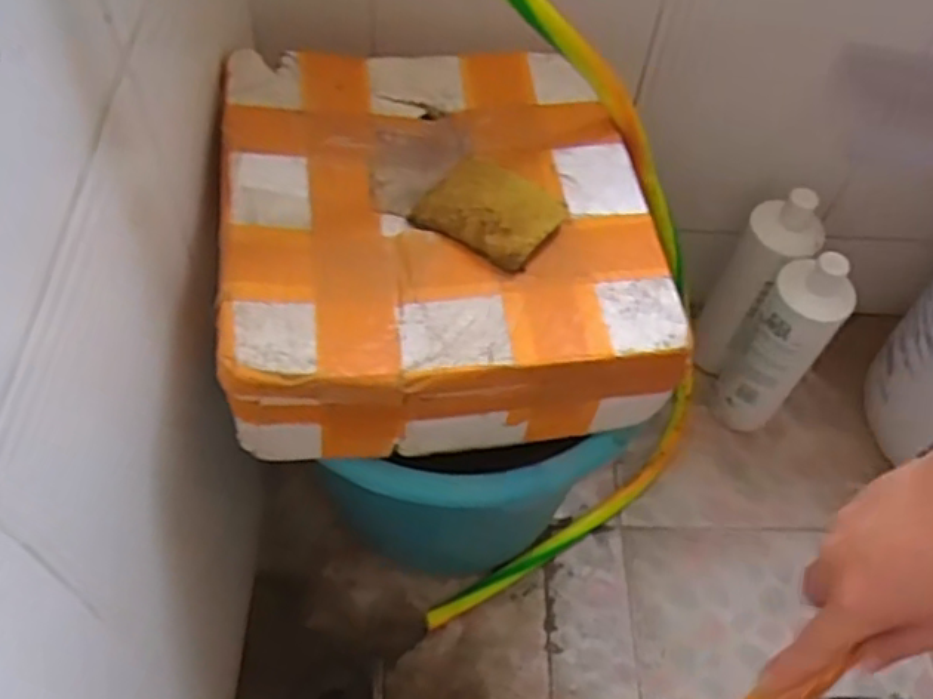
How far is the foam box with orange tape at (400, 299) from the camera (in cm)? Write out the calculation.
Opposite edges: (215, 308), (685, 308)
Actual size ≈ 34.4 cm
Size in the image = 685 − 215 = 470 px
Focal length ≈ 830 px
Depth = focal length × actual size / size in the image = 830 × 34.4 / 470 = 60.7 cm
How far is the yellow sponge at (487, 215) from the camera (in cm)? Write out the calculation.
Opposite edges: (435, 184), (548, 240)
Actual size ≈ 8.7 cm
Size in the image = √((548 − 435)² + (240 − 184)²) = 126 px
Depth = focal length × actual size / size in the image = 830 × 8.7 / 126 = 57.3 cm
